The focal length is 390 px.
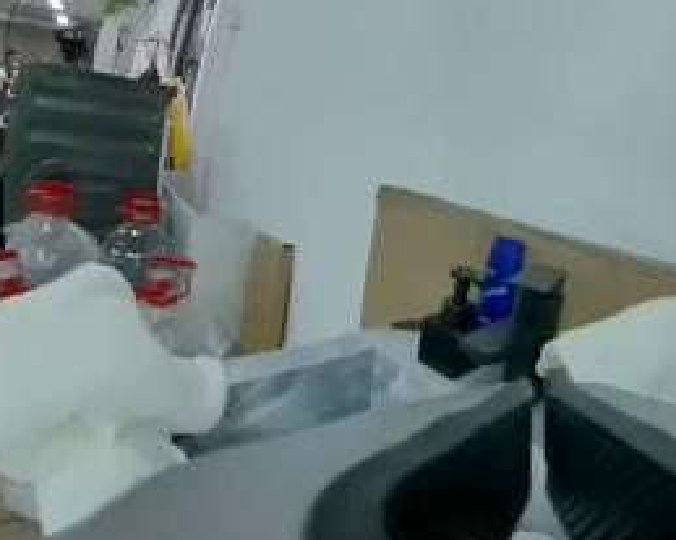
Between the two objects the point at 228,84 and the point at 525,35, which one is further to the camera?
the point at 228,84

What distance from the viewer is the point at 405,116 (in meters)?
0.73

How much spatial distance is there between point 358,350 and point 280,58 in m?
1.05

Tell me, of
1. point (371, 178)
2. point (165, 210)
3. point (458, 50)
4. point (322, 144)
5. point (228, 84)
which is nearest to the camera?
point (458, 50)

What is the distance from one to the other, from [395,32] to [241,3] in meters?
1.27

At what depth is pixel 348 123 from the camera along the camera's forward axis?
892 mm

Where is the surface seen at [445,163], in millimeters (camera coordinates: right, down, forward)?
(172, -180, 643)

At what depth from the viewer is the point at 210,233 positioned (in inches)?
47.91

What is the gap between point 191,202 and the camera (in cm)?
207.0

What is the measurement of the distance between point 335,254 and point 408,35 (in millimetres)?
504

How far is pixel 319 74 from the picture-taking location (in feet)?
3.32

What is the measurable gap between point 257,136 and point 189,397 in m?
1.10

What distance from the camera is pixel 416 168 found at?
27.72 inches

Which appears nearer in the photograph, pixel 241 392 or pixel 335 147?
pixel 241 392

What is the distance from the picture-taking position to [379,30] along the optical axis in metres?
0.79

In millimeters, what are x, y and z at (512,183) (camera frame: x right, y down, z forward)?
(246, -123, 528)

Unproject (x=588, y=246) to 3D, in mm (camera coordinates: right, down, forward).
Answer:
(298, -20, 416)

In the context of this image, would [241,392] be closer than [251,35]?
Yes

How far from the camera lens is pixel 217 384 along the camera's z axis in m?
0.45

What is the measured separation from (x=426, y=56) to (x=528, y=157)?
0.32 meters

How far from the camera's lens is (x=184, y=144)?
2083 millimetres

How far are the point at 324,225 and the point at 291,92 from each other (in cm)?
45.5

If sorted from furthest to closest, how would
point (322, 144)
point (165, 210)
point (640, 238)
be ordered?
point (165, 210) → point (322, 144) → point (640, 238)
